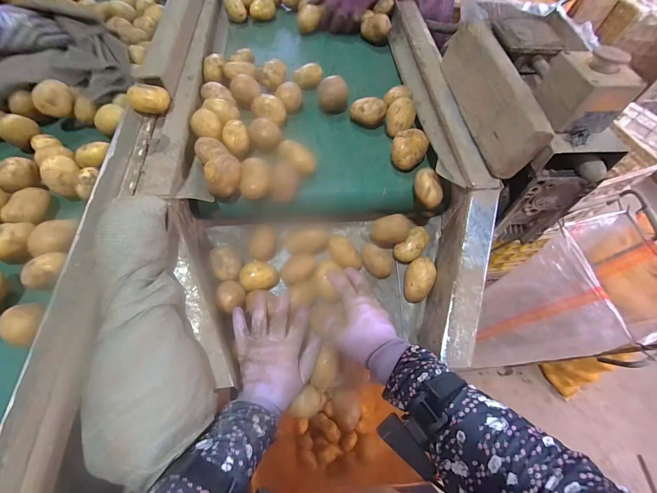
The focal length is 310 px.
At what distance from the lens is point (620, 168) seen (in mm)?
1095

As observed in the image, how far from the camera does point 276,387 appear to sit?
395mm

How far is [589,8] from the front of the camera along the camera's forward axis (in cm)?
191.0

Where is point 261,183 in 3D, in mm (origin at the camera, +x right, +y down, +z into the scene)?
(-97, -92, 449)

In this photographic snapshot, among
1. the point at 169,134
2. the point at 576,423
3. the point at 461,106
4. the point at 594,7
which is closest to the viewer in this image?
the point at 169,134

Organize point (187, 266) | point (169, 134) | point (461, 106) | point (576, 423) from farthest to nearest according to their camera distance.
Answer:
point (576, 423)
point (461, 106)
point (169, 134)
point (187, 266)

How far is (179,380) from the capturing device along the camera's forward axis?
0.995 ft

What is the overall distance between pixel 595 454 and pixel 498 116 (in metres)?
1.39

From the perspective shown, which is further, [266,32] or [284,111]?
[266,32]

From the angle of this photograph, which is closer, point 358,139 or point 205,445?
point 205,445

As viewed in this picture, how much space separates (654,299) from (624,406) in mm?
726

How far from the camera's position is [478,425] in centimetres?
29.4

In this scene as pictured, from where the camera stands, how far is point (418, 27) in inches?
25.40

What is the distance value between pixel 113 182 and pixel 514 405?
4.803ft

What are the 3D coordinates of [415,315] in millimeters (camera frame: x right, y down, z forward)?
(148, 118, 525)

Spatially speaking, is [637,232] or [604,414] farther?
[604,414]

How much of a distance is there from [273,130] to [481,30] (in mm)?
364

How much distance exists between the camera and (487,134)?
45.8 centimetres

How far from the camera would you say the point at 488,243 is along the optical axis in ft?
1.38

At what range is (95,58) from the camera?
0.53 m

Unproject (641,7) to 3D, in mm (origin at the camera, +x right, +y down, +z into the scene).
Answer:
(1683, -1284, 1655)

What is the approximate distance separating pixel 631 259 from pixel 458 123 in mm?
641

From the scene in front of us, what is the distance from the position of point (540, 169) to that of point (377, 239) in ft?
0.80
